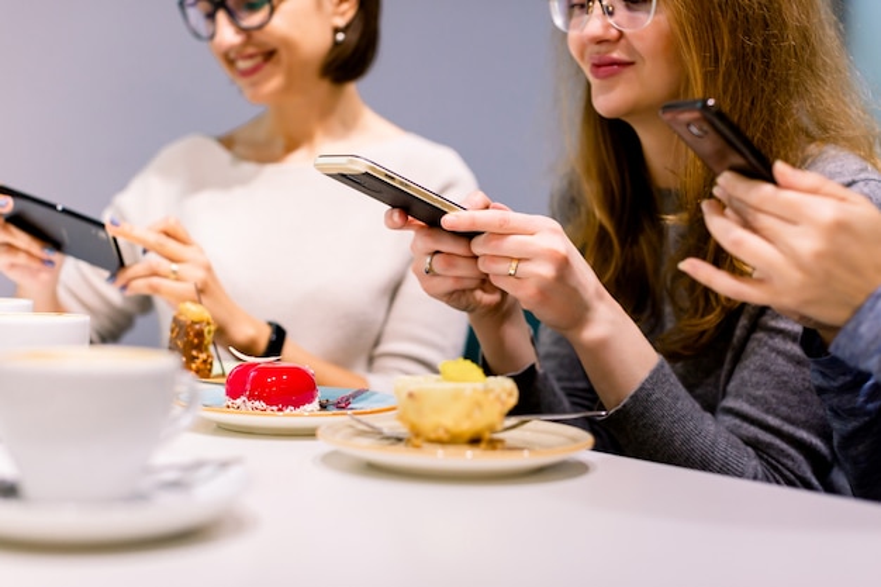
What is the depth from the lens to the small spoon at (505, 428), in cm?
88.4
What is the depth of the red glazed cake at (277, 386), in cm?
102.0
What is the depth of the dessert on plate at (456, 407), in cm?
81.9
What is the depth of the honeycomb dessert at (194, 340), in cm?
140.6
